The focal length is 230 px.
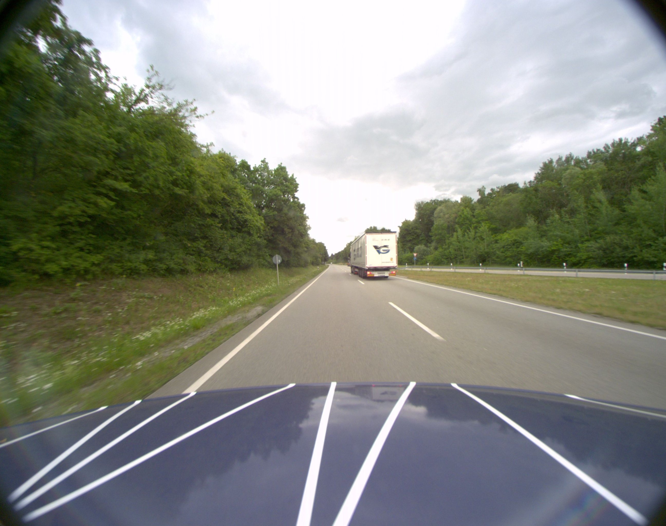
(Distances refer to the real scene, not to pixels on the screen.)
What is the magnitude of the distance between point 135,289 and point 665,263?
45945 millimetres

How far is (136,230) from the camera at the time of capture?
10.4 meters

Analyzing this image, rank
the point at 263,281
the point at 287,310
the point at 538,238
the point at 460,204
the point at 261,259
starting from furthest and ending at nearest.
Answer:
1. the point at 460,204
2. the point at 538,238
3. the point at 261,259
4. the point at 263,281
5. the point at 287,310

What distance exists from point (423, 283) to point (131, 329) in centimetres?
1552

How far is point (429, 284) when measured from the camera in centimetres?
1609

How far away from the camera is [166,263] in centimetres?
1017

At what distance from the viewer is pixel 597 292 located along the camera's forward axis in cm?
1265

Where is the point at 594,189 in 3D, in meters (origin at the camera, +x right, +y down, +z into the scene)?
(36.19, -10.52, 32.58)

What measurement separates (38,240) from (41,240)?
233 millimetres

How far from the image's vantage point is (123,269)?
8.36 m

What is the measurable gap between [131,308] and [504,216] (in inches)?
3020

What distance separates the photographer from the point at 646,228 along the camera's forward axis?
27848mm

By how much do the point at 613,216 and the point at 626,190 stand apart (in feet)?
31.3

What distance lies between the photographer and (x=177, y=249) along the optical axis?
1224cm

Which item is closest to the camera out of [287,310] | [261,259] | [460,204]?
[287,310]

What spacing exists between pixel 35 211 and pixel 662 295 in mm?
24881

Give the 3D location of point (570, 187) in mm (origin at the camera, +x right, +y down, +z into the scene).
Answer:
(40986, -13521, 40607)

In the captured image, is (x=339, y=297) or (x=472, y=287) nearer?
(x=339, y=297)

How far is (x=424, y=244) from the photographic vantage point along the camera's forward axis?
242 ft

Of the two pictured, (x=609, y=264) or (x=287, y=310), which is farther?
(x=609, y=264)

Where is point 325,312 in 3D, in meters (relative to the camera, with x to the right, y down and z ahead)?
(-0.31, 1.57, 7.84)

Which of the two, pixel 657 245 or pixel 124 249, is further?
pixel 657 245

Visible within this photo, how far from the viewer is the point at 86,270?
6968 millimetres
